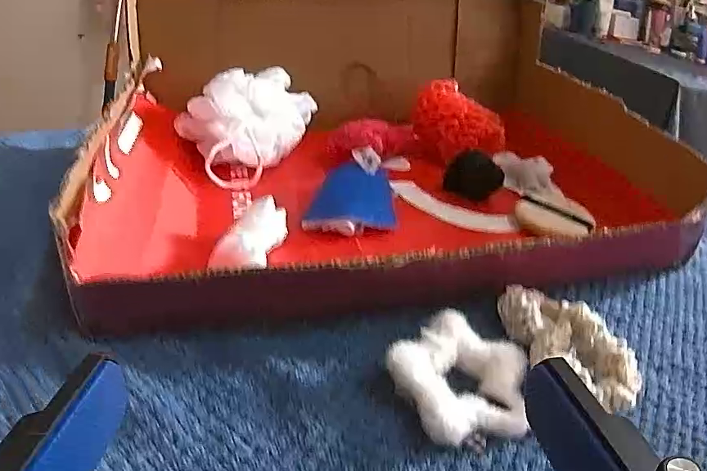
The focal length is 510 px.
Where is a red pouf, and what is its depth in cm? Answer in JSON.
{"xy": [458, 119], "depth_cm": 37.6}
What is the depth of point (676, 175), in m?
0.269
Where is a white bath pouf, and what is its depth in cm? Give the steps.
Pixel: (245, 115)
Edges: (211, 80), (284, 157)
Size in pixels = √((284 − 211)² + (157 − 80)²) = 106 px
Physical size ≈ 8.0 cm
Distance = focal length × physical size ÷ size in pixels = 510 × 8.0 ÷ 106 = 38.5 cm
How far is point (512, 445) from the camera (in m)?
0.168
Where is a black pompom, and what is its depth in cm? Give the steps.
Pixel: (475, 174)
Edges: (454, 158), (488, 196)
Size in pixels = √((488 − 454)² + (196 − 158)²) = 51 px
Physical size ≈ 3.5 cm
Distance = focal length × physical size ÷ size in pixels = 510 × 3.5 ÷ 51 = 35.0 cm
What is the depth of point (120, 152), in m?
0.308
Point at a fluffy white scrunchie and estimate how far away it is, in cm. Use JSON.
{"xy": [450, 385], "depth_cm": 19.4}
